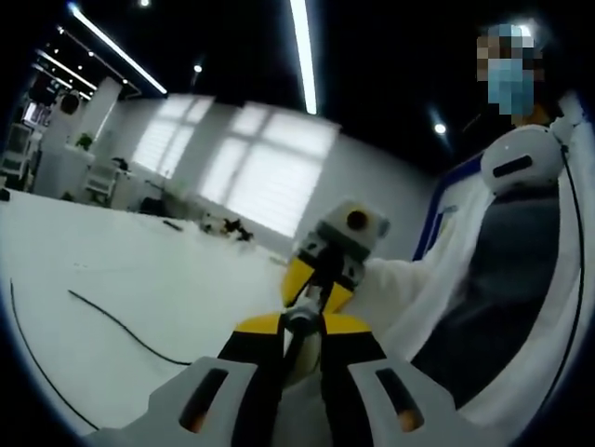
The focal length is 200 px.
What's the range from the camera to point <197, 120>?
274 cm
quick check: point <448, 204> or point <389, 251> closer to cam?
point <448, 204>
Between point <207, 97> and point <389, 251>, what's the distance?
395 cm
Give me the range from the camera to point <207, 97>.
275 cm
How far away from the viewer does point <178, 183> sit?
270 cm
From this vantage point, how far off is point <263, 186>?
260 cm
